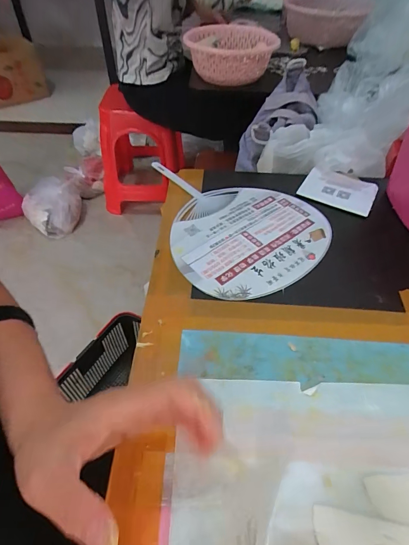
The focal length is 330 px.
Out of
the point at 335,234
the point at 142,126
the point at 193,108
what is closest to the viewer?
the point at 335,234

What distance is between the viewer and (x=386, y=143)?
0.696 meters

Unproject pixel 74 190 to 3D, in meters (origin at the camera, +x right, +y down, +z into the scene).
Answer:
(-0.643, -0.404, 1.640)

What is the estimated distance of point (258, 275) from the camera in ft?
1.351

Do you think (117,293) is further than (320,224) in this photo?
Yes

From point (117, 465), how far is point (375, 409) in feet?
0.766

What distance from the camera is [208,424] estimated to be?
0.690 ft

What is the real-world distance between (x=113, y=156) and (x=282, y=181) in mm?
1188

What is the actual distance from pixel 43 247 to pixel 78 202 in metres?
0.266

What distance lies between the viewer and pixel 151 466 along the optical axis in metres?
0.269

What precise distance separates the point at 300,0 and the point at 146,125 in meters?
0.662

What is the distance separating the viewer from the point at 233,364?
1.092 feet

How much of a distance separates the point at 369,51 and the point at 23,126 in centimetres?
210.8

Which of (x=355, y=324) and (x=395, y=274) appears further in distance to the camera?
(x=395, y=274)

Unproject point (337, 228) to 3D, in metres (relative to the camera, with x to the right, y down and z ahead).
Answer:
(0.191, -0.062, 0.474)

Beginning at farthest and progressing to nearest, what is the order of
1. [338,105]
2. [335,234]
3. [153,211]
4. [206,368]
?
[153,211] → [338,105] → [335,234] → [206,368]

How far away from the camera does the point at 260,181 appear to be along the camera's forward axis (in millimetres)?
546

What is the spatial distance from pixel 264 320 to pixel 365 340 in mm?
109

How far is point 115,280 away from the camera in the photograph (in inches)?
54.56

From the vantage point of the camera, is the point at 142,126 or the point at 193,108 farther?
the point at 142,126

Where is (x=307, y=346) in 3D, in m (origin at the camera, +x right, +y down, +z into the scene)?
(0.108, 0.077, 0.347)

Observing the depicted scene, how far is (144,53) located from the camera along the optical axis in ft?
3.747

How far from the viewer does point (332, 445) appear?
28.3 cm
